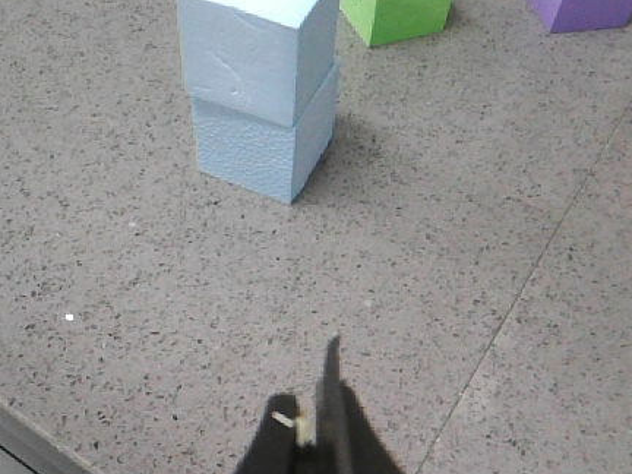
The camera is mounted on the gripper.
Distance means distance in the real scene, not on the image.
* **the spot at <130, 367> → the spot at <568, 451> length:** 8.0 in.
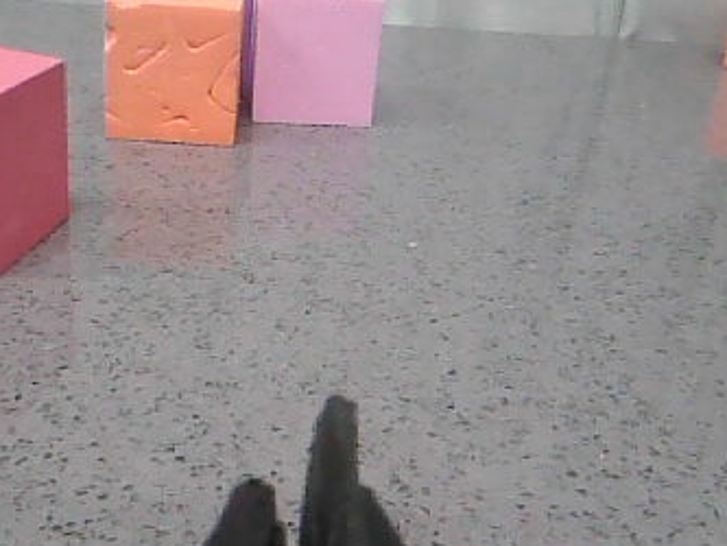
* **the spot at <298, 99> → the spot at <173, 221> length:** 5.6 in.
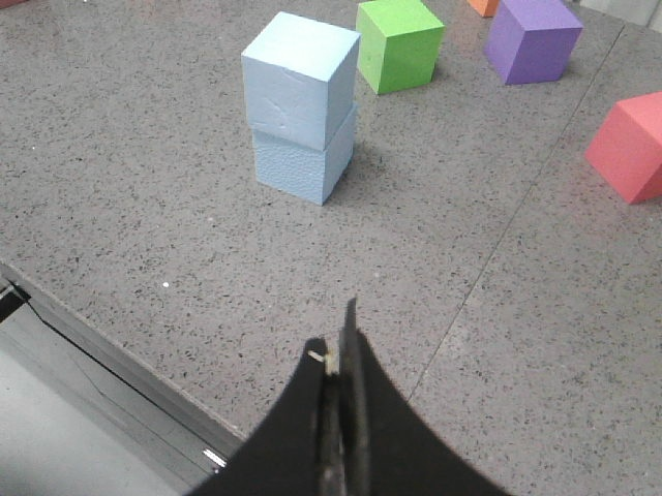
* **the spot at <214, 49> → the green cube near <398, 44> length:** 7.6 in.
